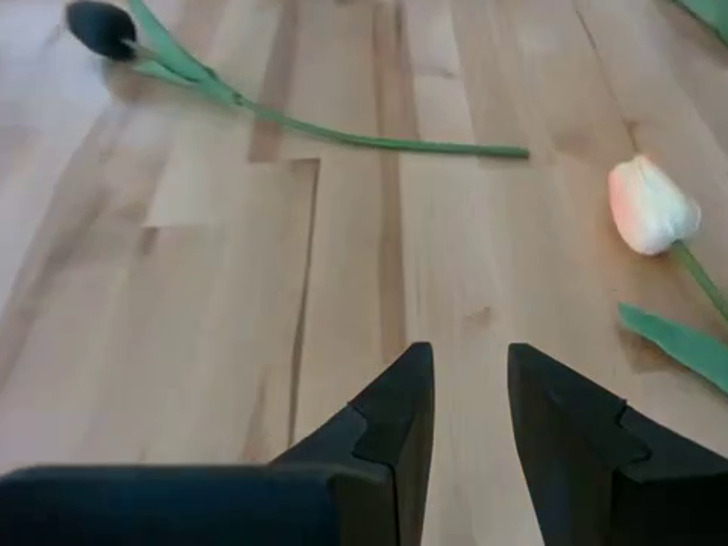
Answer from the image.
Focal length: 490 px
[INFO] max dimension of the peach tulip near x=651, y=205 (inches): 1.7
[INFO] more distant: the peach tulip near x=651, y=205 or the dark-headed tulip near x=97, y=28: dark-headed tulip
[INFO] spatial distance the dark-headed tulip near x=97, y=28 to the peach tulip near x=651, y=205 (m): 0.361
